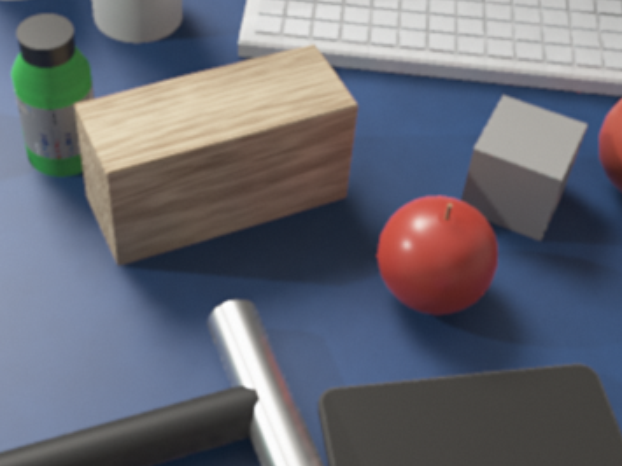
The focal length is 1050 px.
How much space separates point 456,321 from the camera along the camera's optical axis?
56.5 cm

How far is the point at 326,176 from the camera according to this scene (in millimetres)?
595

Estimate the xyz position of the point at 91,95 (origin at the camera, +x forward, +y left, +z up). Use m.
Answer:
(0.593, 0.124, 0.078)

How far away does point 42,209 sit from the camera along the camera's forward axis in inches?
23.52

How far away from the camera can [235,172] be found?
22.03 inches

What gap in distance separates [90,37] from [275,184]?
20.2 cm

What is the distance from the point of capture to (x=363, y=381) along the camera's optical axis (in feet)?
1.758

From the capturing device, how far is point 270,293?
0.569 m

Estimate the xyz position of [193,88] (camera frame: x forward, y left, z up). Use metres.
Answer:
(0.563, 0.063, 0.077)

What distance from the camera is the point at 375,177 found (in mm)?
631

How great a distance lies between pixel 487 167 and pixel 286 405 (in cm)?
18.4

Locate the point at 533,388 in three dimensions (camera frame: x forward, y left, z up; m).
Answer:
(0.530, -0.111, -0.078)

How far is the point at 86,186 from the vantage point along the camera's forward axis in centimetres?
59.5

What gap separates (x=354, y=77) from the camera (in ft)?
2.262
